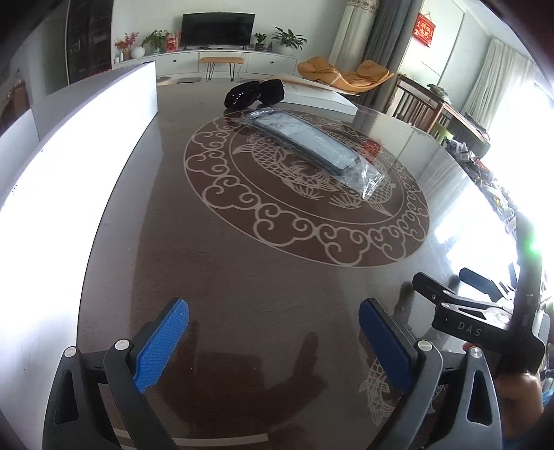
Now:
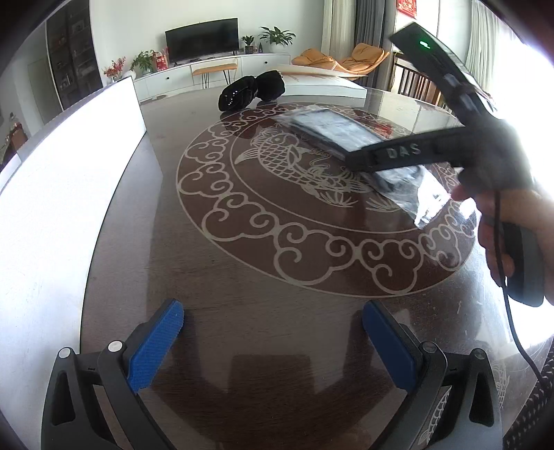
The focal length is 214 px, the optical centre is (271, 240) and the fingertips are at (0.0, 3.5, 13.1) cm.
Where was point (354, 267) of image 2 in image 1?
[312, 240]
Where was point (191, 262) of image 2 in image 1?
[191, 219]
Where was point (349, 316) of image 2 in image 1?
[303, 272]
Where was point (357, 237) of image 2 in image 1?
[317, 221]
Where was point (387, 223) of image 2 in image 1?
[344, 215]
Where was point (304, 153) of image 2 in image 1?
[288, 155]
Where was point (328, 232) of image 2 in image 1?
[296, 213]
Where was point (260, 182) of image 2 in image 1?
[250, 171]
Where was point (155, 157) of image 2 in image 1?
[165, 137]
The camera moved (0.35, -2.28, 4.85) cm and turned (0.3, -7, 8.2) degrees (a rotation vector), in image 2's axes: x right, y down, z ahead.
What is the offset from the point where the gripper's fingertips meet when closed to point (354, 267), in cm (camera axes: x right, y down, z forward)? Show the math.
Match in image 1: (312, 240)
Lens distortion: small
With the camera's turn undone = (312, 240) rotated by (-0.3, 7, -8.2) degrees = (339, 233)
Shift in y = 233 - 267 = -34 px
Pixels from centre = 233 - 240 = -7 px
Depth = (focal length * move down - pixels from centre * move ahead) / shift = (214 * (-2.28) - (-7) * 4.85) / (-34) = (-487.92 - (-33.95)) / (-34) = -453.97 / (-34) = 13.4 cm
Right of the camera ~ 5.5 cm
Down from the camera ~ 1.8 cm
Offset = (right, down, depth) - fingertips = (5.5, 1.8, 13.4) - (0.0, 3.5, 13.1) = (5.5, -1.7, 0.3) cm
Between the fingers? no
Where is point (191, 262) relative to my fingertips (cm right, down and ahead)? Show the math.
Match in image 1: (191, 219)
Lens distortion: small
With the camera's turn undone = (191, 219) rotated by (-0.3, 7, -8.2) degrees = (218, 230)
Shift in y = 230 - 262 = -32 px
Pixels from centre = 230 - 240 = -10 px
Depth = (focal length * move down - pixels from centre * move ahead) / shift = (214 * (-2.28) - (-10) * 4.85) / (-32) = (-487.92 - (-48.5)) / (-32) = -439.42 / (-32) = 13.7 cm
Right of the camera ~ -5.4 cm
Down from the camera ~ 1.5 cm
Offset = (right, down, depth) - fingertips = (-5.4, 1.5, 13.7) - (0.0, 3.5, 13.1) = (-5.4, -2.0, 0.6) cm
Between the fingers? no
